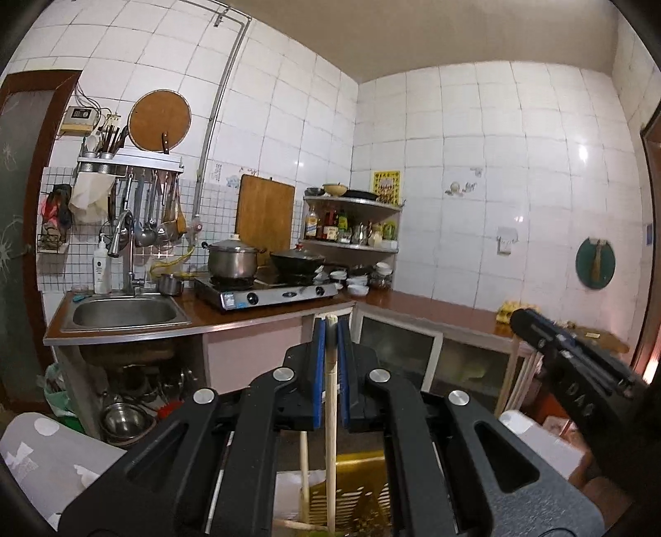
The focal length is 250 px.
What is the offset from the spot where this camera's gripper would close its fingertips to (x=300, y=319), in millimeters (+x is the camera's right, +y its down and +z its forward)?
(-150, 241, 1112)

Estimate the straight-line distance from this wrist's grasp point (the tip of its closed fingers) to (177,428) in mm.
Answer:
92

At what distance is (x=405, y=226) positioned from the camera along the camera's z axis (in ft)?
6.158

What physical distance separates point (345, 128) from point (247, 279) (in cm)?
167.0

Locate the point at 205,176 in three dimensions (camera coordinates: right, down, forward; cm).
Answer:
(-70.1, -48.5, 125.0)

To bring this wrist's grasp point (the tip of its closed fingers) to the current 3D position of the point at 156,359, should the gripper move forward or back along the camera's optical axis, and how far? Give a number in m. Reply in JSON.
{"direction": "forward", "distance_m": 0.607}

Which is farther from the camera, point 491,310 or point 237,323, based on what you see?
point 491,310

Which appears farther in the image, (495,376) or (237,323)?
(495,376)

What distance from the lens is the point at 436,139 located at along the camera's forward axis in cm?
167.8

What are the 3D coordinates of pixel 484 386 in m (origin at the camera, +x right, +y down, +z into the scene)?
(0.778, 0.621, 1.008)

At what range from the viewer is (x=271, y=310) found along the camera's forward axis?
1084mm

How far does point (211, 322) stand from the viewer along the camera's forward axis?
0.840 m

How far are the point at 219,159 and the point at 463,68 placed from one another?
2026 mm

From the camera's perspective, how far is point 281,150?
5.325 feet

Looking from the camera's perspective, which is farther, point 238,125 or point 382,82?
point 382,82

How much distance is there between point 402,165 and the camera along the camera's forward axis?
188.2cm

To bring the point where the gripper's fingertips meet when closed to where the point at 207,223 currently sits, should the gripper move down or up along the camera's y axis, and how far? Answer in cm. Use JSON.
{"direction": "up", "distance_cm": 26.0}

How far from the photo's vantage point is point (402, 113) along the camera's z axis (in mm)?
1853

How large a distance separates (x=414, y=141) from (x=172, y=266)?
1.908 m

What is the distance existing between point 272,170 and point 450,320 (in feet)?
4.661

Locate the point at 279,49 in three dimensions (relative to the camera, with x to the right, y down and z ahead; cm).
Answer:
(-38.6, -161.7, 139.7)

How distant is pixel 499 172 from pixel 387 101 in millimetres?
1189

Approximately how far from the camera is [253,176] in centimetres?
149.2

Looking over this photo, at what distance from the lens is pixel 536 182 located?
1219 millimetres

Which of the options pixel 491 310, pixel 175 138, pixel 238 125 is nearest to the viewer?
pixel 175 138

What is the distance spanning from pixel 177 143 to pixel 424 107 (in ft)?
6.001

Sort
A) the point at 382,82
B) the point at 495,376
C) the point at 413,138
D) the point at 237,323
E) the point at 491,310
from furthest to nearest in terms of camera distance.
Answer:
1. the point at 382,82
2. the point at 413,138
3. the point at 491,310
4. the point at 495,376
5. the point at 237,323
